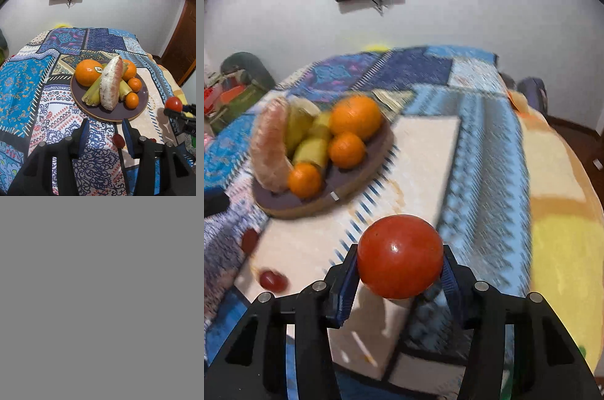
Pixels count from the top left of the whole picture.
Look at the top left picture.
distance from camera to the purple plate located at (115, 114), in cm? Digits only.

18.0

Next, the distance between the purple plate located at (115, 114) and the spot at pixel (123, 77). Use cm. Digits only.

10.0

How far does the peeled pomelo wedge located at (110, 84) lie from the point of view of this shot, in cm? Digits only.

14.1

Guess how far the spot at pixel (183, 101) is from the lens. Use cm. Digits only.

24.5

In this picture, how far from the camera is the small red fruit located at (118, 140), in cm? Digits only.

14.1

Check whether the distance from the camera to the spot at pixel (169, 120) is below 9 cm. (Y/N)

N

